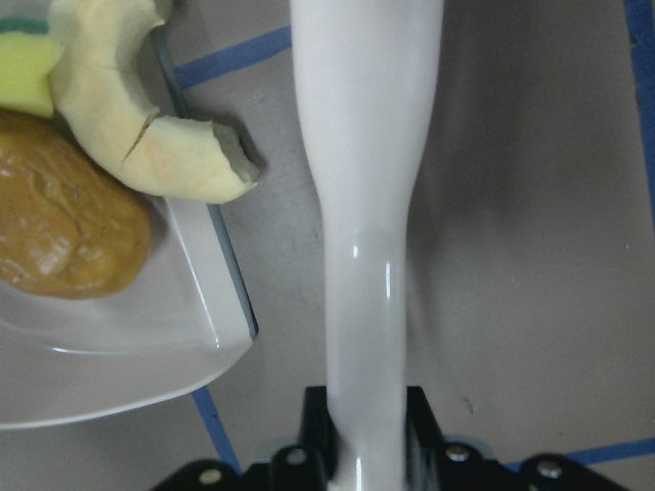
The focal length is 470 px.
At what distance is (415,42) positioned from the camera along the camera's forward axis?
126 mm

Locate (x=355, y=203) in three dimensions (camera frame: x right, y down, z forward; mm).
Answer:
(6, -11, 132)

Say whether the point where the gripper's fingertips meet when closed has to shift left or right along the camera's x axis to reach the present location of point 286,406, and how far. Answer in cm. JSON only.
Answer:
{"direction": "left", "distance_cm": 3.6}

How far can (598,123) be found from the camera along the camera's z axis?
0.195m

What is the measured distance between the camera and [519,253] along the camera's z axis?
0.214m

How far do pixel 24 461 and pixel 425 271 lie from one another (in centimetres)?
26.5

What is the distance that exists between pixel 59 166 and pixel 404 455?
168 mm

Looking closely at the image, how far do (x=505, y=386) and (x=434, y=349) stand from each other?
0.040 metres

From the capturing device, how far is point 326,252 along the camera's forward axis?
141 millimetres

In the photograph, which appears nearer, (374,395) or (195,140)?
(374,395)

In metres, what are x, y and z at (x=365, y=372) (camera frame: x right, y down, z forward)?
(0.009, 0.037, 0.135)

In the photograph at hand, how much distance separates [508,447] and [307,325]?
0.123m

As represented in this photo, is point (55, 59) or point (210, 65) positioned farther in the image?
point (210, 65)

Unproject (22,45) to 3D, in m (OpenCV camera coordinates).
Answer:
(-0.108, -0.068, 0.163)

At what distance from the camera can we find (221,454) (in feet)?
0.870

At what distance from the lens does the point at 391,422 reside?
13.6cm

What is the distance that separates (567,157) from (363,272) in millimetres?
121

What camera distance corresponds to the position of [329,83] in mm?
128

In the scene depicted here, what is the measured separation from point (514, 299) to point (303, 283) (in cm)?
10.0

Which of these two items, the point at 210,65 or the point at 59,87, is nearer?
the point at 59,87

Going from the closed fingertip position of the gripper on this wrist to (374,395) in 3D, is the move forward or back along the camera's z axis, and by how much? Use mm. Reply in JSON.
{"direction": "back", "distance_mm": 25}

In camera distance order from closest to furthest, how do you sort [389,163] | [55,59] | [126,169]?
[389,163] < [55,59] < [126,169]

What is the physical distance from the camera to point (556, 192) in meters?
0.205

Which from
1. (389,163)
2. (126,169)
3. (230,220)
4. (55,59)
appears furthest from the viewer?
(230,220)

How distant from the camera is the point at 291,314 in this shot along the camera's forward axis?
0.235m

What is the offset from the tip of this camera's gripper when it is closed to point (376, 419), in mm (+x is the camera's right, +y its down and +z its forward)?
(1, -9, -24)

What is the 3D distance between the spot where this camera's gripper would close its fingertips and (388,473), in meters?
0.024
